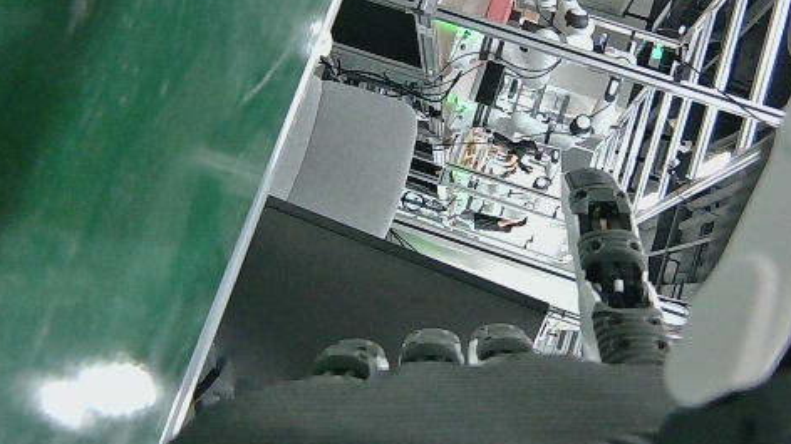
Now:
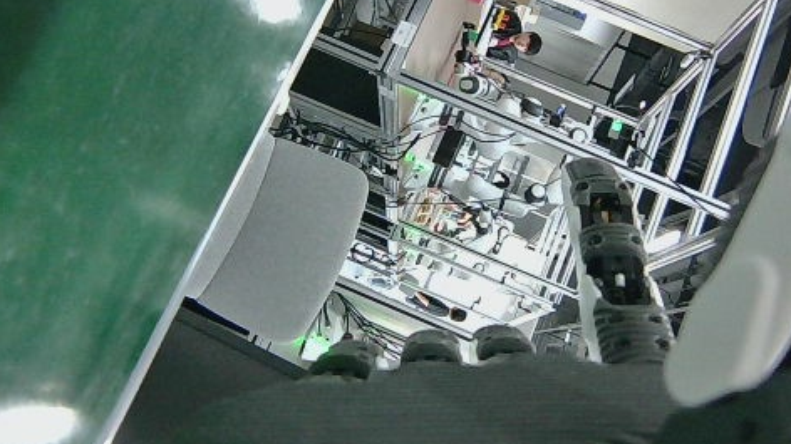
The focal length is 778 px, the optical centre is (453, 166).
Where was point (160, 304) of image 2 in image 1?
[282, 109]
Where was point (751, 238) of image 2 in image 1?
on the gripper
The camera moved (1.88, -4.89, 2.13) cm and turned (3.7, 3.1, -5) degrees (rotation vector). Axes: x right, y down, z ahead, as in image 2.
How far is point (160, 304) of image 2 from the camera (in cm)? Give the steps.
Same point in image 1: (282, 109)
Lens distortion: small
Corrected for the turn = (282, 109) rotated by (-3.7, -3.1, 5) degrees = (241, 142)
Shift in y = 142 - 304 = -162 px
Pixels from centre = 142 - 166 = -24 px
Depth = (focal length * move down - pixels from centre * move ahead) / shift = (778 * (-4.89) - (-24) * 2.13) / (-162) = (-3804.42 - (-51.12)) / (-162) = -3753.3 / (-162) = 23.2 cm
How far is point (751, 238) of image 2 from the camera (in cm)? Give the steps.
Same point in image 1: it moves with the camera, so can't triangulate
Depth ~ 7.9 cm
